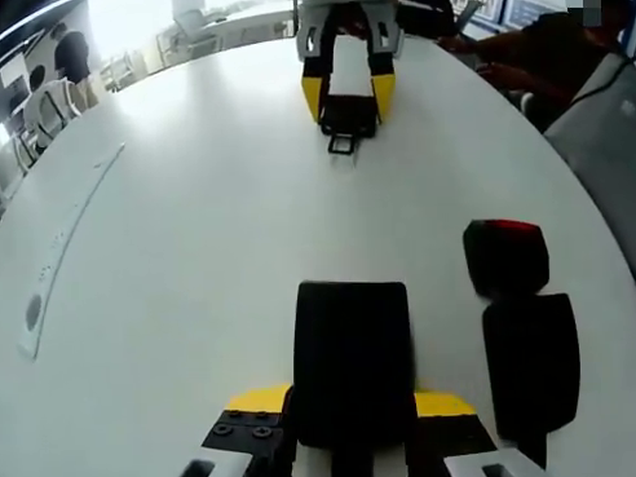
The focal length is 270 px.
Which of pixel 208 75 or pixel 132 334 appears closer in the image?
pixel 132 334

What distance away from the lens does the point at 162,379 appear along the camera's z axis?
0.438 ft

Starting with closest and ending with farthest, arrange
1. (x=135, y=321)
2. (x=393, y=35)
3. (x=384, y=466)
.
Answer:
(x=384, y=466)
(x=135, y=321)
(x=393, y=35)

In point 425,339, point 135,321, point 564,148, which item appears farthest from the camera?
point 564,148

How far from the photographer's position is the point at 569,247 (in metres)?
0.16

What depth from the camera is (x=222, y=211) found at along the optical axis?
206mm

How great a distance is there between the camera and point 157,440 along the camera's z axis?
0.11 m

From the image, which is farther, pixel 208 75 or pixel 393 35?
pixel 208 75

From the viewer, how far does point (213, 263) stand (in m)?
0.18

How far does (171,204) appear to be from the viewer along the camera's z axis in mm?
220

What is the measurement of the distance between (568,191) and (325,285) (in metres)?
0.28

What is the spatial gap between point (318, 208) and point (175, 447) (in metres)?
0.19

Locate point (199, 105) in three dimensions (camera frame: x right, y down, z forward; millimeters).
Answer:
(-177, -196, 342)

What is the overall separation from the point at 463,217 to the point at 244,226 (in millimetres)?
161

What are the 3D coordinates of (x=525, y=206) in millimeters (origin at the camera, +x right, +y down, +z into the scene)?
(178, -32, 186)

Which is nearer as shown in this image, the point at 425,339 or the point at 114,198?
the point at 425,339

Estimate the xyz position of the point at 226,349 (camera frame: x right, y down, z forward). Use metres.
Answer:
(-0.054, 0.063, 0.144)

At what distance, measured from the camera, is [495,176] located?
0.684ft

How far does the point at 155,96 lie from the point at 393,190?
510mm

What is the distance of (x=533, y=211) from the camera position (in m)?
0.18

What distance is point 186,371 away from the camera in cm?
13.6

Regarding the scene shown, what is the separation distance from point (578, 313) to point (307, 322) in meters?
0.20

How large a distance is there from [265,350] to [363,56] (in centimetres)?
48.9
